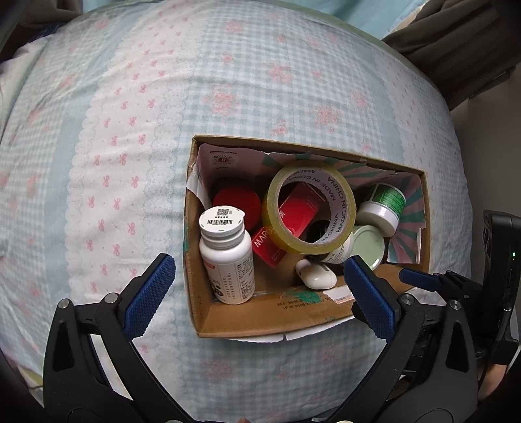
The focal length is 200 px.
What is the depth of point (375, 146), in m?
0.319
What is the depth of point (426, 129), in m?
0.386
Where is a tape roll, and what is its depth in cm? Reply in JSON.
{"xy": [315, 173], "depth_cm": 20.6}
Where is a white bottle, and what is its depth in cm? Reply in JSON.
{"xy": [225, 244], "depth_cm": 15.6}
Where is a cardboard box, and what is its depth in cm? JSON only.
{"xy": [268, 313], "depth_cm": 17.8}
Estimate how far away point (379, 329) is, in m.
0.064
